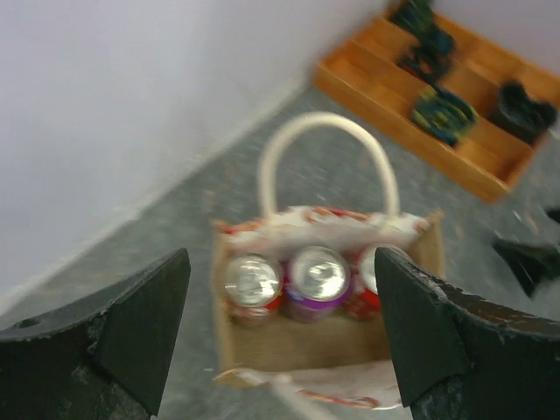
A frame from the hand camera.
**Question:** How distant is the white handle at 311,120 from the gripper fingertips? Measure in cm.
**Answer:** 14.2 cm.

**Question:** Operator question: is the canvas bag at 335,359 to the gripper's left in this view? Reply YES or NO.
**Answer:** NO.

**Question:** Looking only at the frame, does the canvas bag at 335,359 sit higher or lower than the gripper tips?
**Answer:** Lower.

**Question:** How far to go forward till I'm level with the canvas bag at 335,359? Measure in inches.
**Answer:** 1.5 in.

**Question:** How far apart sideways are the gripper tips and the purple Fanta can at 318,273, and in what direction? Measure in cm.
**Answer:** Right 3.5 cm.

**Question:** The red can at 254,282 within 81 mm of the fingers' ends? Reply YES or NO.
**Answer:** NO.

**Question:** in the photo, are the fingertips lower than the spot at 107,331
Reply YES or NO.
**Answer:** NO.

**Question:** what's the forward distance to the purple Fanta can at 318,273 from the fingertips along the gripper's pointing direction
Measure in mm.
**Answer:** 81 mm.

